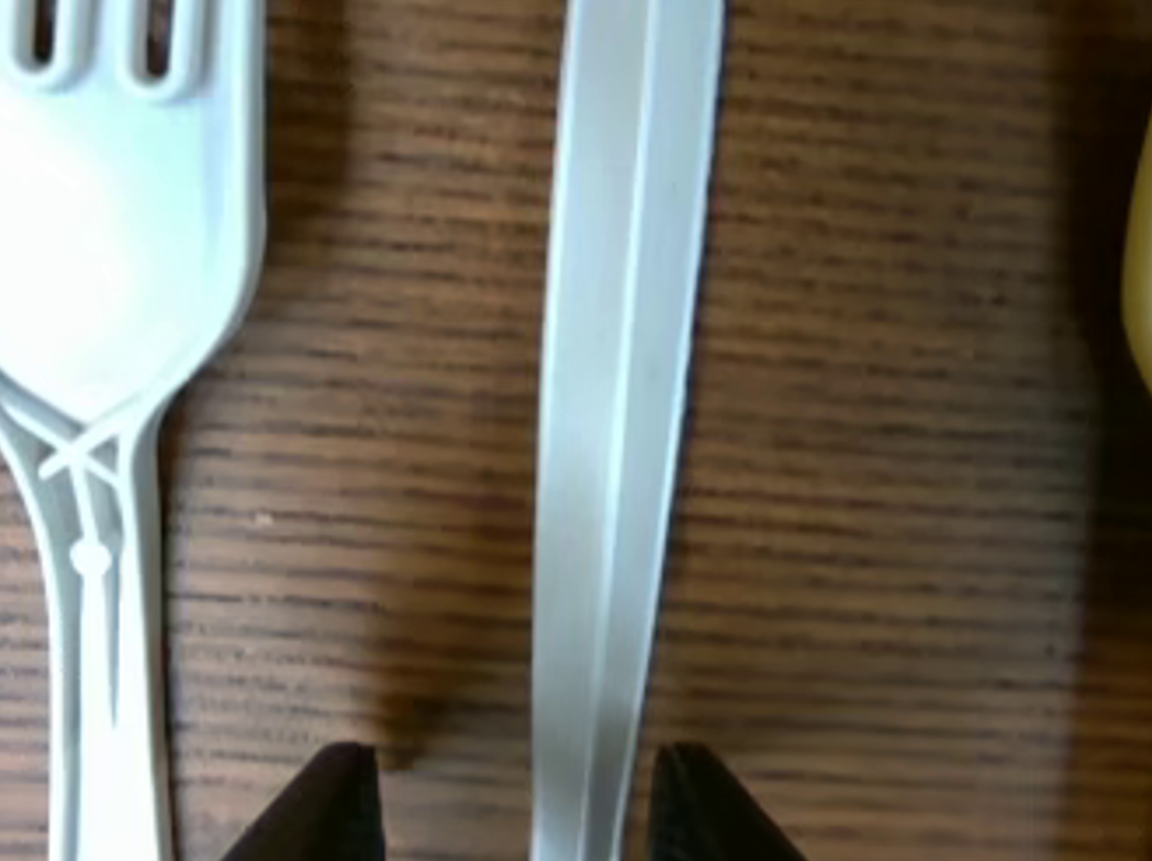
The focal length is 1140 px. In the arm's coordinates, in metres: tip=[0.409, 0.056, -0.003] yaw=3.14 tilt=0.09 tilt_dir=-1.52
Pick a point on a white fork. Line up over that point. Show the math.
White fork: at (40, 187)
Going straight down, the gripper lands at: (518, 745)
Error right in the picture ≈ -0.031 m
Error up in the picture ≈ 0.052 m
Picture right, in the arm's axes = (cos(yaw), sin(yaw)) = (cos(3.14), sin(3.14)) = (-1.000, 0.002)
Picture up, in the arm's axes = (-sin(yaw), cos(yaw)) = (-0.002, -1.000)
Move = error right × picture right + error up × picture up = -0.031 × (-1.000, 0.002) + 0.052 × (-0.002, -1.000) = (0.031, -0.052) m
Goal = tip + move = (0.409, 0.056) + (0.031, -0.052) = (0.440, 0.004) m
Length of the move = √(0.031² + (-0.052)²) = 0.061 m
Lined up before moving (within 0.02 m)? 0.061 ≥ 0.02, so no
